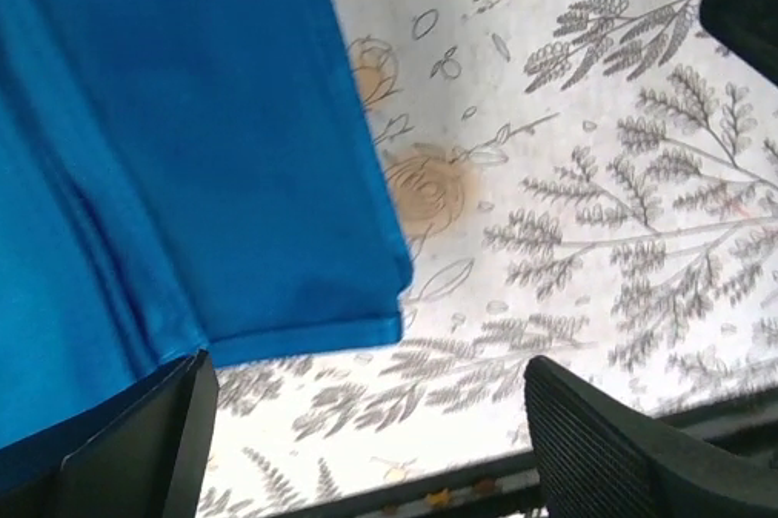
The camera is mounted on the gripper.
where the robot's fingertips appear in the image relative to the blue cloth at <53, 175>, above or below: Below.
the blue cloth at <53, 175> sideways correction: 8.4 cm to the left.
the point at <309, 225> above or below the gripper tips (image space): Above.
